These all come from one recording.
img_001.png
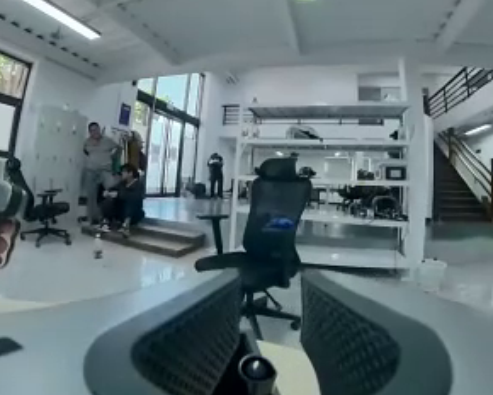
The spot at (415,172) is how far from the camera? ~2.50 m
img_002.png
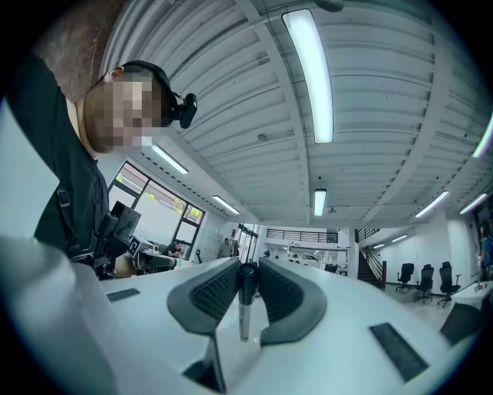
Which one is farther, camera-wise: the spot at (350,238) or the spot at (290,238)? the spot at (290,238)
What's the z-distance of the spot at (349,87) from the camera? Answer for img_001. ~4.27 m
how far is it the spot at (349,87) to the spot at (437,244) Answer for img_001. ~3.09 m
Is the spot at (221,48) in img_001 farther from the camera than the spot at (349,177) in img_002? yes
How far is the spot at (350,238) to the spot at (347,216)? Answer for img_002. ~0.72 m
